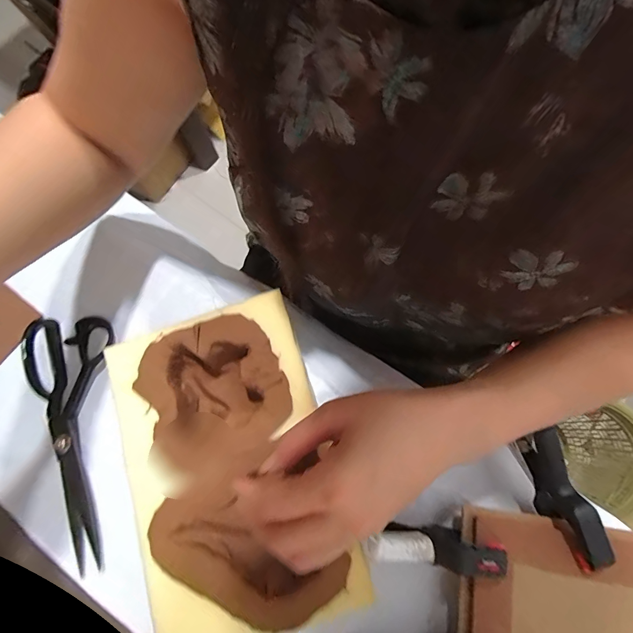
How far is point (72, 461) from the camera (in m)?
0.344
